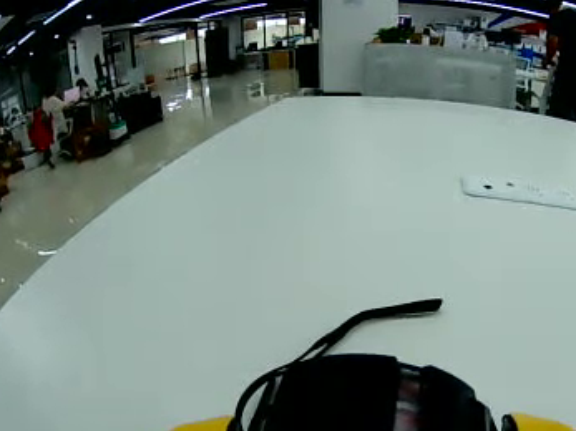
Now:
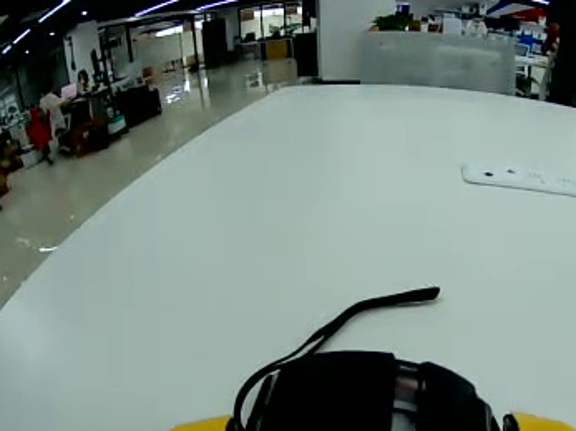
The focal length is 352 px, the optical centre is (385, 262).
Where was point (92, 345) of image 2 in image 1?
[92, 347]
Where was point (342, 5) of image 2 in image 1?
[345, 17]
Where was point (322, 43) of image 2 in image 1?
[324, 55]
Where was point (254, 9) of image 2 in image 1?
[257, 18]
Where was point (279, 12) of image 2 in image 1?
[282, 22]
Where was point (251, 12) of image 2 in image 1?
[254, 22]
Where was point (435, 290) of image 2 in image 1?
[438, 302]
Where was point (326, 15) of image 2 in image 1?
[328, 27]
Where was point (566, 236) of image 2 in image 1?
[565, 248]
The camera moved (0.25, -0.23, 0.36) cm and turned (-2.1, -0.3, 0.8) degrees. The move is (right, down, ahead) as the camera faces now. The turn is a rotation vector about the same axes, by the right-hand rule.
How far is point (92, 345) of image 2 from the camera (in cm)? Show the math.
In image 1: (92, 347)
Lens distortion: too large to triangulate
Estimated depth: about 19.3 cm
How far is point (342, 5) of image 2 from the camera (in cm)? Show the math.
In image 1: (345, 17)
Lens distortion: too large to triangulate
Estimated depth: about 409.6 cm
